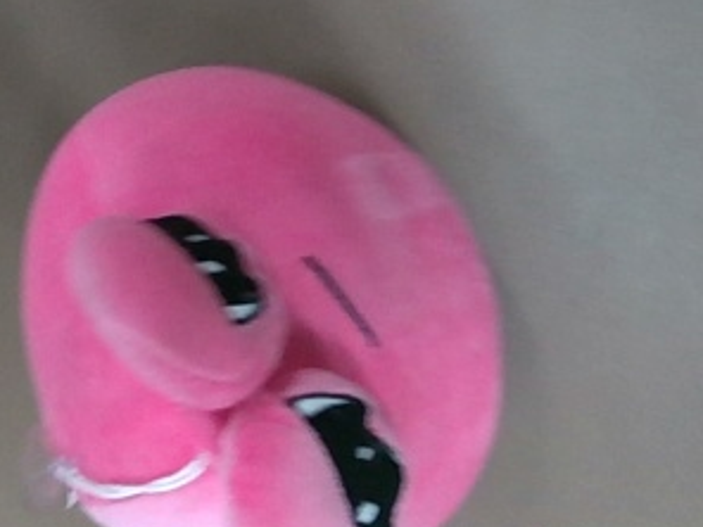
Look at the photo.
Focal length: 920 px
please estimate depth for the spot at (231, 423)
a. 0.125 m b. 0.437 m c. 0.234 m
c
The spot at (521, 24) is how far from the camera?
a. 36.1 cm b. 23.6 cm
a
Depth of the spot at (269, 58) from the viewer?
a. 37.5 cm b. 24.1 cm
a
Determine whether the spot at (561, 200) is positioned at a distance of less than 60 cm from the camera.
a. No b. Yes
b
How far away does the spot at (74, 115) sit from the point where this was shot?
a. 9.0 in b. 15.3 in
b
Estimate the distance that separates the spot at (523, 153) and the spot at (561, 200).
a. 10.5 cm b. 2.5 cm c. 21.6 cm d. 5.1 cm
b
